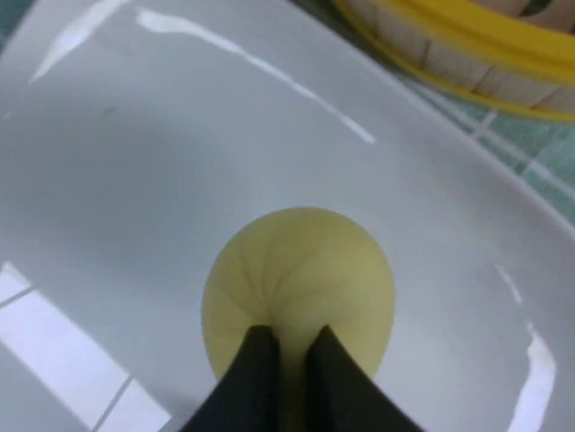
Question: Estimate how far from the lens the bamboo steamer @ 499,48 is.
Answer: 136mm

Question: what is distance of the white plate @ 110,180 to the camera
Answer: 226mm

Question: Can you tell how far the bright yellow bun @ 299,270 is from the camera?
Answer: 119mm

